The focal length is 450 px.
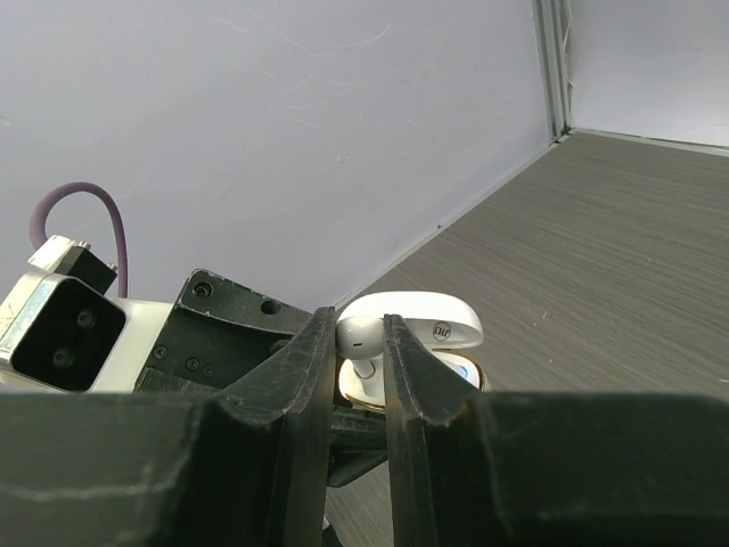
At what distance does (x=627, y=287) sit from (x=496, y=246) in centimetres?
18.5

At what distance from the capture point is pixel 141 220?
56.2cm

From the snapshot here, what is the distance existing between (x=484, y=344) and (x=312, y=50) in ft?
1.424

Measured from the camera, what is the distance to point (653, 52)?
650 millimetres

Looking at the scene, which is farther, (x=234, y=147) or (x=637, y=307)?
(x=234, y=147)

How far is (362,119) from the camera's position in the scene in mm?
654

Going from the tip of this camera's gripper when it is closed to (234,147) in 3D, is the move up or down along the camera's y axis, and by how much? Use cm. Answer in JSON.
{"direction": "up", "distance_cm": 18.2}

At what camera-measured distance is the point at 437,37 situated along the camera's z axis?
2.163 ft

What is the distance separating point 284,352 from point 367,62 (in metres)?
0.605

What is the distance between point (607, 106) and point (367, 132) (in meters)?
0.433

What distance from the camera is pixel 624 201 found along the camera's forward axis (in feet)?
2.034

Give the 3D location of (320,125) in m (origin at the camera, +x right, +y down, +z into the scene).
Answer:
(-0.064, -0.207, 0.627)

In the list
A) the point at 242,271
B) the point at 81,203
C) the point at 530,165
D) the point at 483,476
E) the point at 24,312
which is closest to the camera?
the point at 483,476

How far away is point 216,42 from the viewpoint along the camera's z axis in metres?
0.523

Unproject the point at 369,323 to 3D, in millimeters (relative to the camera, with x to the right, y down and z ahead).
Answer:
(1, 16, 147)

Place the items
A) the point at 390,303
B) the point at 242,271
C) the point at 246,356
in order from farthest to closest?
the point at 242,271 → the point at 246,356 → the point at 390,303

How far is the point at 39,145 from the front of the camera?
0.480 meters

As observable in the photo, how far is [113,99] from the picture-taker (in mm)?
496

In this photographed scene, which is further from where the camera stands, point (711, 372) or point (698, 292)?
point (698, 292)

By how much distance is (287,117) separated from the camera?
600 mm

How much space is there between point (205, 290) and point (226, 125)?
422 mm

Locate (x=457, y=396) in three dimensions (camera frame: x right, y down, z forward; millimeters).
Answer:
(16, 22, 81)

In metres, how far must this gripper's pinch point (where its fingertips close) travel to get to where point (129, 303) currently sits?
0.130

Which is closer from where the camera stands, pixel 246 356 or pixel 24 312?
pixel 24 312

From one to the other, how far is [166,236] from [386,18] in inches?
16.55

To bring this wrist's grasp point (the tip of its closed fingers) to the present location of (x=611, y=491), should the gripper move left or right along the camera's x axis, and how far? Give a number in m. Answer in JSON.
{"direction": "right", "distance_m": 0.019}

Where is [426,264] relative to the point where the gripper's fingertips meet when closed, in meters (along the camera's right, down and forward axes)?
(0.094, -0.030, 0.529)
